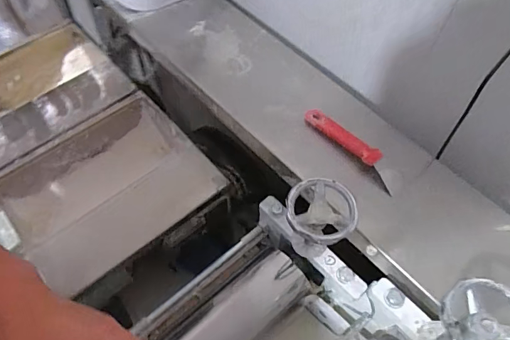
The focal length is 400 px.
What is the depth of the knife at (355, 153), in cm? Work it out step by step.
Opposite edges: (304, 117), (391, 190)
True size across the view ≈ 14.8 cm
Size in the image = √((391 - 304)² + (190 - 117)²) = 114 px
Depth = focal length · true size / size in the image = 400 · 14.8 / 114 = 51.9 cm
